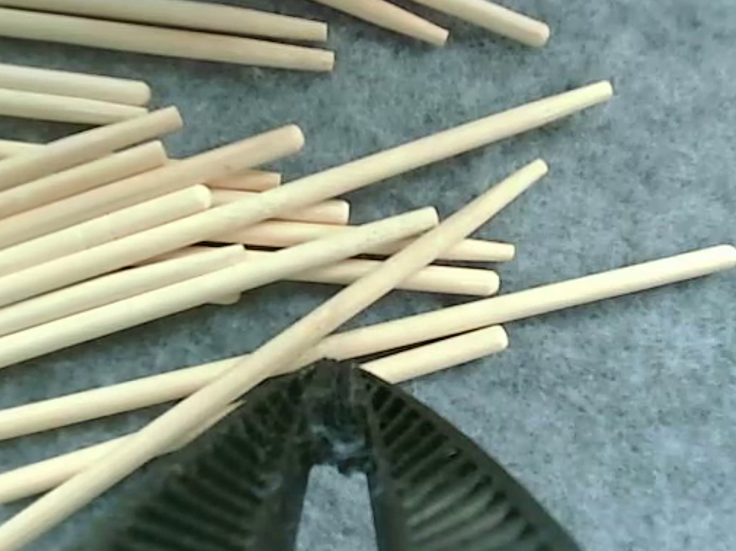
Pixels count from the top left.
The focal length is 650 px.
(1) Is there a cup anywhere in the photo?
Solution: No, there isn't one.
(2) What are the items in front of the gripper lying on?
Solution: The wooden sticks are lying on a grey, felt-like surface.
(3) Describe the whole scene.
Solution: Many pale wooden sticks that look like chopsticks are scattered and overlapping on a grey, fuzzy surface, mostly toward the left. A black, ridged gripper reaches in from the bottom with its tips close together.
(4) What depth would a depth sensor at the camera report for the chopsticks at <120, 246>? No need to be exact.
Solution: Estimated at 0.13 meters.
